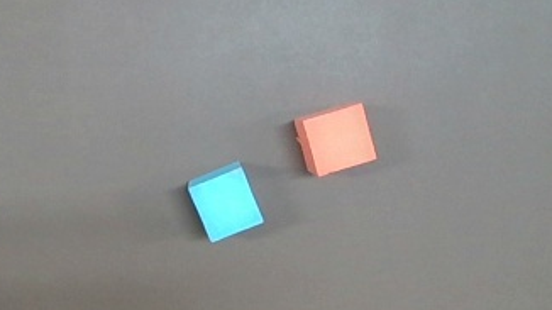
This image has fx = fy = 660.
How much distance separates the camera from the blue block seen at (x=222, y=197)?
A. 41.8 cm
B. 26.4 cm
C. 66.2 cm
C
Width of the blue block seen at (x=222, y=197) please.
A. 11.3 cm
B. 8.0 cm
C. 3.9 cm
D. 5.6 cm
D
